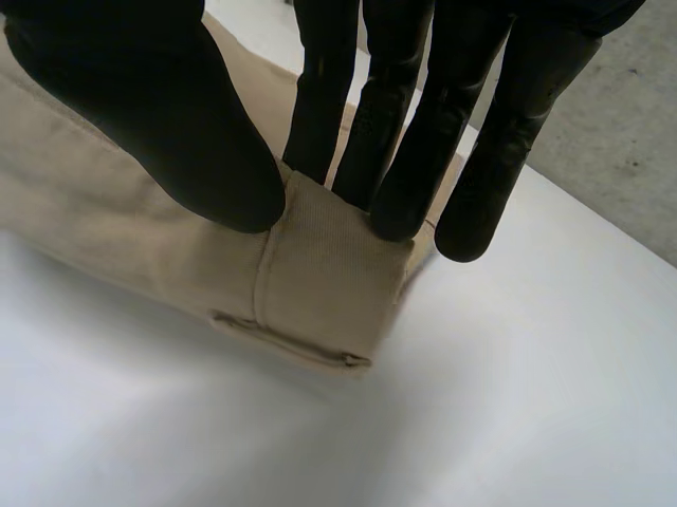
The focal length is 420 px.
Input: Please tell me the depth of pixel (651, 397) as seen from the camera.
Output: 0.278 meters
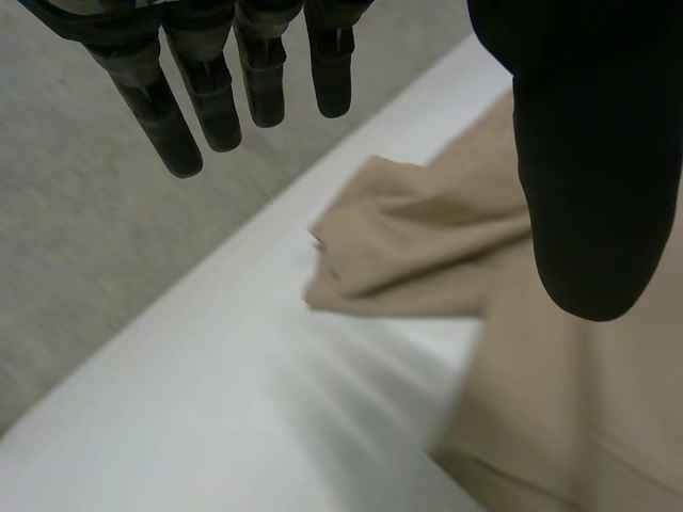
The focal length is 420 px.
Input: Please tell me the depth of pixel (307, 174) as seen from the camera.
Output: 0.754 meters
